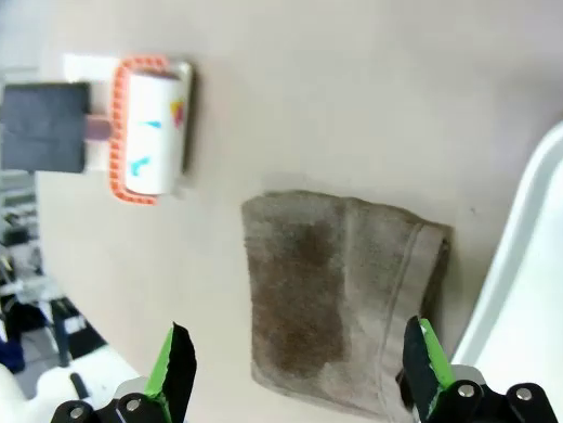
far object the cloth located at x=332, y=298 vs the spot at pixel x=220, y=284 ... the spot at pixel x=220, y=284
straight-line distance the cloth located at x=332, y=298 to the spot at pixel x=544, y=144 ... 17.1 centimeters
3D dist the spot at pixel x=83, y=176 to the spot at pixel x=220, y=284 ... 29.8 centimeters
more remote of the spot at pixel x=526, y=35 and the spot at pixel x=71, y=243 ... the spot at pixel x=71, y=243
camera depth of the spot at pixel x=544, y=144 ... 16.7 centimeters
the spot at pixel x=83, y=176 depth value ... 52.4 centimeters
proximity winner the spot at pixel x=180, y=292 vs the spot at pixel x=296, y=105 ... the spot at pixel x=296, y=105
